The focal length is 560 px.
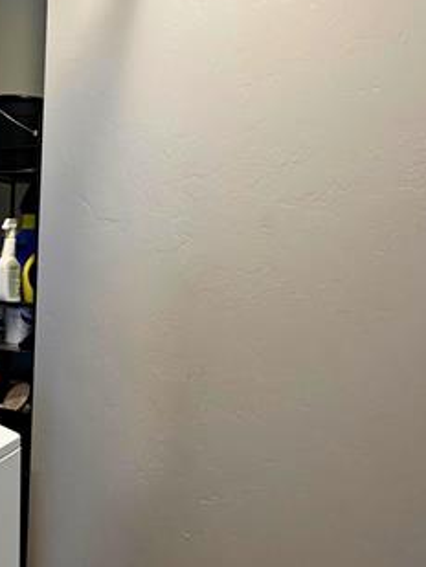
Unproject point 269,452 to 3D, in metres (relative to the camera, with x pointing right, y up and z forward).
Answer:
(0.14, -0.49, 1.74)

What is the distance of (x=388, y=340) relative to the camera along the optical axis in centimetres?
165

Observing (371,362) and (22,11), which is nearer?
(371,362)

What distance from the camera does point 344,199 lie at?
1653 millimetres

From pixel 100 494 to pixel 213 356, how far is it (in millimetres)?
637

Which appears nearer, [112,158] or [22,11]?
[112,158]

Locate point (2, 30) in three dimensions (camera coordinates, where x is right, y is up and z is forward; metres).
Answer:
(-0.99, 1.19, 2.41)

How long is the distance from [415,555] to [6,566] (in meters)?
1.10

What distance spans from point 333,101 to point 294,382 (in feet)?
2.62

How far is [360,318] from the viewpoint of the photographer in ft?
5.47

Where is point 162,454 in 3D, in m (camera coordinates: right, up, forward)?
(-0.18, -0.55, 1.82)

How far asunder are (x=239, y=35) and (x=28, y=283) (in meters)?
1.10

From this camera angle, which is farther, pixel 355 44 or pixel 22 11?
pixel 22 11

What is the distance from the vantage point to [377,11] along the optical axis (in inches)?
62.9

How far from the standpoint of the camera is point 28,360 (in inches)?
87.8

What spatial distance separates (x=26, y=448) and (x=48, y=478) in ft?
0.69

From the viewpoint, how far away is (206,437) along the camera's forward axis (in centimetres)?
179

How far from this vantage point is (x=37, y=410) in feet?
6.33

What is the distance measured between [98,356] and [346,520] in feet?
2.84

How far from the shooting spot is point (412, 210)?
5.32ft

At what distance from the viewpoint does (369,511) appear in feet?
5.53
